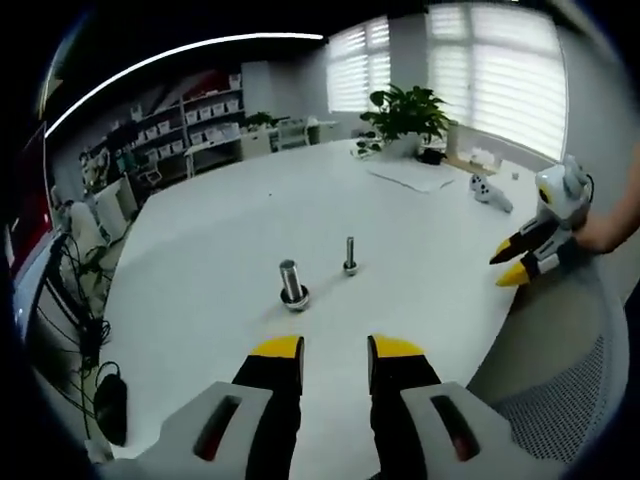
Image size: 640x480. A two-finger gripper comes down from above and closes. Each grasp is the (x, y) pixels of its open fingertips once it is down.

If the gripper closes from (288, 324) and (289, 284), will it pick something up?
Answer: No

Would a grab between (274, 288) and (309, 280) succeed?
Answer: Yes

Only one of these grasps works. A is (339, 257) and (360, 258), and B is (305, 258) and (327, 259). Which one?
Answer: A

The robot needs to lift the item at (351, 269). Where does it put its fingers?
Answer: [[336, 260], [363, 256]]

